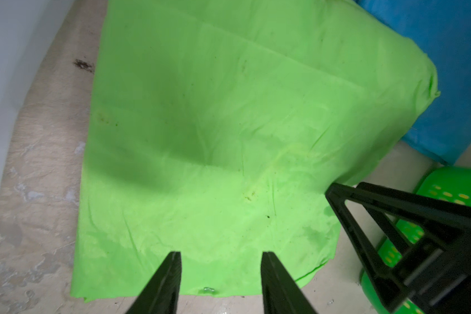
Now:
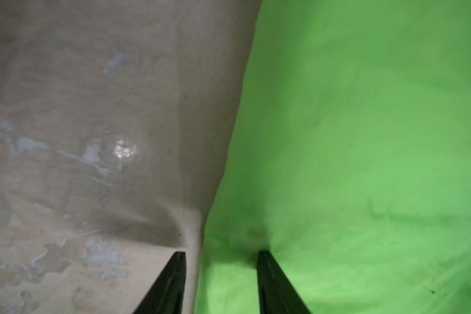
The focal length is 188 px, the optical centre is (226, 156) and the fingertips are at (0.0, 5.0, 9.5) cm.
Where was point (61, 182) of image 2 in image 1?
[53, 213]
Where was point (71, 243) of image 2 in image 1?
[60, 251]
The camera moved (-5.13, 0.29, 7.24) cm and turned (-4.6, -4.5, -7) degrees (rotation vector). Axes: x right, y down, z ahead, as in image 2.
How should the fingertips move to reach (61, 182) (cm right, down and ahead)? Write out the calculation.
Match in image 1: (53, 213)
Lens distortion: small, but non-square pixels can throw off triangulation
Depth by eye ≈ 8.0 cm
Right of the camera = (x − centre x) × depth / focal length = (61 − 226) × 8.0 / 188 = -7.0 cm
Down from the camera = (y − centre y) × depth / focal length = (182 − 156) × 8.0 / 188 = 1.1 cm
From the fingertips = (right, down, depth) − fingertips = (-7.0, 1.1, 8.0) − (0.0, 5.0, 9.5) = (-7.0, -3.9, -1.5) cm
Between the fingers? no
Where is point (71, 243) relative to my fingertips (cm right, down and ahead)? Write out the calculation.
Match in image 1: (60, 251)
Lens distortion: small, but non-square pixels can throw off triangulation
Depth by eye ≈ 9.2 cm
Right of the camera ≈ -7.6 cm
Down from the camera ≈ 4.0 cm
From the fingertips = (right, down, depth) − fingertips = (-7.6, 4.0, 9.2) − (0.0, 5.0, 9.5) = (-7.6, -1.0, -0.3) cm
Between the fingers? no
